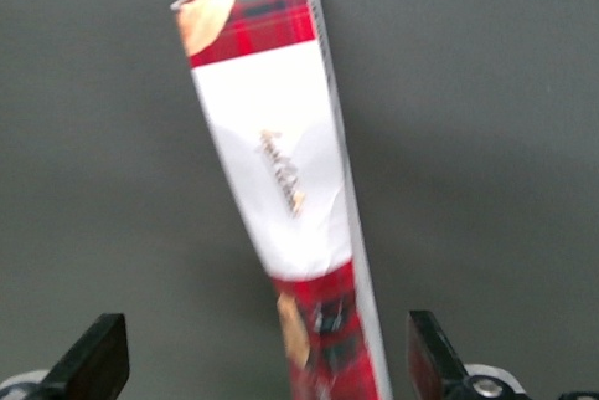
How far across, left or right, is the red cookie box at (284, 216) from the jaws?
0.8 cm right.

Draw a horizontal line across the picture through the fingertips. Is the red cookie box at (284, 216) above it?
Yes.

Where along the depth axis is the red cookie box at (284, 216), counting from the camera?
15.5 cm.

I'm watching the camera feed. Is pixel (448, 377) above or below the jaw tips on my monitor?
Below.

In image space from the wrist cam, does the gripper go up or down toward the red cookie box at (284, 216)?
Up.

